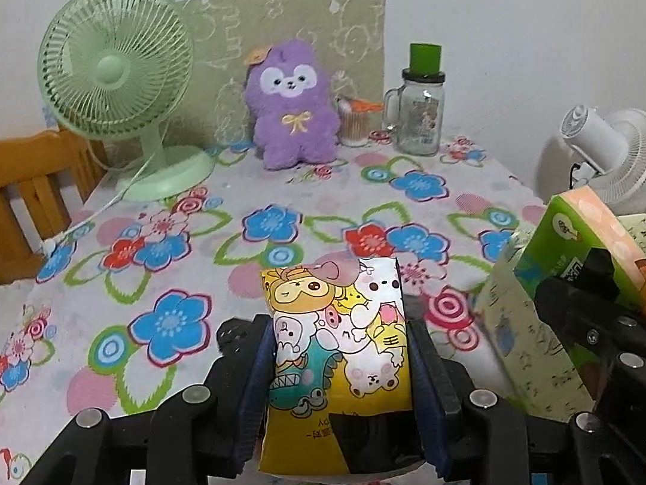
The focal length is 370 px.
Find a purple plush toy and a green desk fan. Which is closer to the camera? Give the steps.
Purple plush toy: pixel (293, 106), depth ≈ 53.6 cm
Green desk fan: pixel (116, 93), depth ≈ 36.9 cm
Depths: 36.9 < 53.6
Closer: green desk fan
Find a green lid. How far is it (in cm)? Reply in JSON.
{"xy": [426, 59], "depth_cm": 51.7}
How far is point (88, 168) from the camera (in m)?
0.575
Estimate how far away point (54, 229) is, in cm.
63.3
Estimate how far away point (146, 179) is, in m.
0.512
